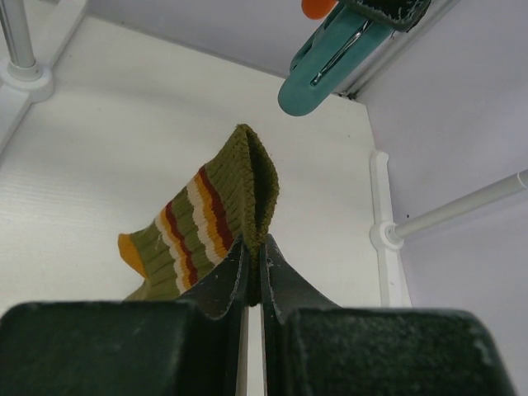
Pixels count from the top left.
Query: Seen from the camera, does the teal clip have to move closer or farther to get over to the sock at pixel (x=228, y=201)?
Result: farther
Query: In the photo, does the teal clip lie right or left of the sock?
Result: right
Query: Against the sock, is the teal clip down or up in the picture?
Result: up
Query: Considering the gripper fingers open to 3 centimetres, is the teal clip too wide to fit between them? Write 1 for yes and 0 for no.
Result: 0
